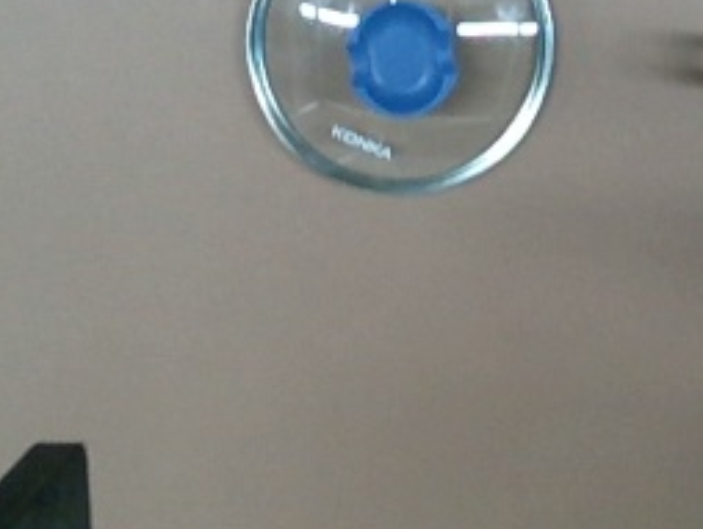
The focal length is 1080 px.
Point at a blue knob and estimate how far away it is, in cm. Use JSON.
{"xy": [399, 48], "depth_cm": 55.2}
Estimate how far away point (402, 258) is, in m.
0.632
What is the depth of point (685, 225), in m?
0.644
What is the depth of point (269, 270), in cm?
62.7
